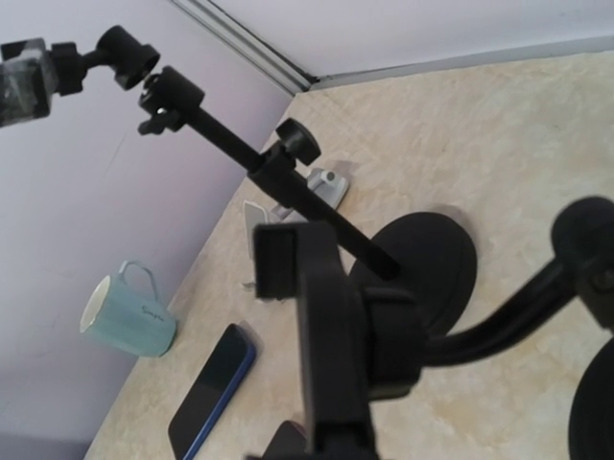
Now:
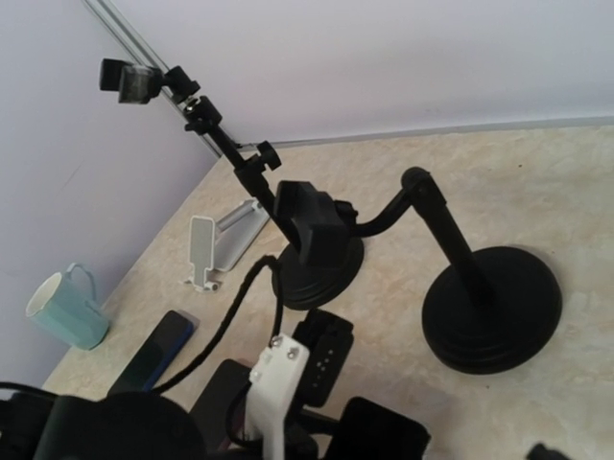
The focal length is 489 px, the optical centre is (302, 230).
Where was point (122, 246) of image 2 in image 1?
[190, 223]
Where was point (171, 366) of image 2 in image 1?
[232, 404]
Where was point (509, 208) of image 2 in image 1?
out of view
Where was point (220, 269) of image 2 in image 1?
hidden
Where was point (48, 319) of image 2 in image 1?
[101, 335]
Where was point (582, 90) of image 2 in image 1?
out of view
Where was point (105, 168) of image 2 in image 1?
[154, 136]
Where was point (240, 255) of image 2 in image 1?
hidden
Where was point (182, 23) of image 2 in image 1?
out of view
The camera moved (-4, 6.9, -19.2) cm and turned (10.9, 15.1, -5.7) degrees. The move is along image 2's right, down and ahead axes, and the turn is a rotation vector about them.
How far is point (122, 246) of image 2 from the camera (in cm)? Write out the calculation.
In image 1: (190, 223)
Lens distortion: too large to triangulate
Depth ≈ 86.7 cm
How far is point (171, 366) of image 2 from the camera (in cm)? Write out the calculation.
In image 1: (232, 404)
Lens distortion: too large to triangulate
Depth ≈ 56.9 cm
